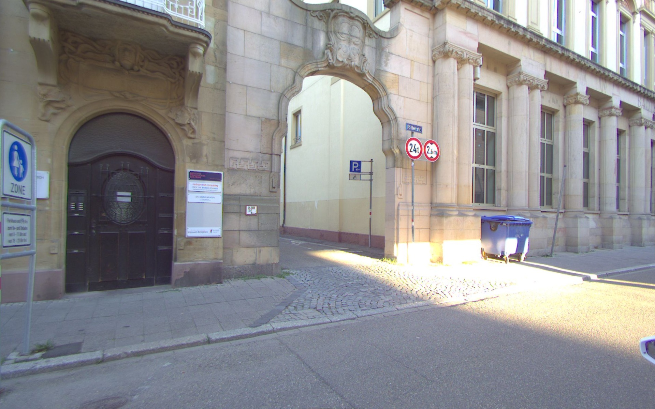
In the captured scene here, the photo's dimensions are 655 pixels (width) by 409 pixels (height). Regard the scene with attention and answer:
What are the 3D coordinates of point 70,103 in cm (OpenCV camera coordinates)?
(-408, -156, 529)

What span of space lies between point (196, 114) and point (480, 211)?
8911 mm

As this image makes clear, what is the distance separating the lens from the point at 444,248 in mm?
9297

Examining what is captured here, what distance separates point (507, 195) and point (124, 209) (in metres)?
11.2

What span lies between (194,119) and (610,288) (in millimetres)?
8916

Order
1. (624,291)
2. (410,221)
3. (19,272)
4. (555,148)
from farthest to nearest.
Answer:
1. (555,148)
2. (410,221)
3. (624,291)
4. (19,272)

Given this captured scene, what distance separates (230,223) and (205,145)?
157 centimetres

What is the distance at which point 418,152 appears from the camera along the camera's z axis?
9179mm

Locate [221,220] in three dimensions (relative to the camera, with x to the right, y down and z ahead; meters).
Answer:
(-2.17, 0.25, 6.72)

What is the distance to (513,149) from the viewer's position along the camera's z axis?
11.4 meters

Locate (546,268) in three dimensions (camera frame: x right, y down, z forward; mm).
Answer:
(5817, 1598, 9047)

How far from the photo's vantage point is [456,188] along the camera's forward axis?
986 centimetres

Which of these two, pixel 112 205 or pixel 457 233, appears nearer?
pixel 112 205

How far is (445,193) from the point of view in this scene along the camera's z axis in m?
9.48

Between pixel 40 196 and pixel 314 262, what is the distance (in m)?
5.36

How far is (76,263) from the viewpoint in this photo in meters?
5.57

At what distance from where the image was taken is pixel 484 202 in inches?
452

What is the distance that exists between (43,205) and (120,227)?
111 centimetres

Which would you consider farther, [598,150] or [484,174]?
[598,150]

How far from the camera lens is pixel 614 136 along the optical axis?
1655cm

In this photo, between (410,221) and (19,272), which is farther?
(410,221)

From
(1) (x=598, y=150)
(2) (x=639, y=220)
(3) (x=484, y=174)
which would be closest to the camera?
(3) (x=484, y=174)

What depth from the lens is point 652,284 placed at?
24.4 ft
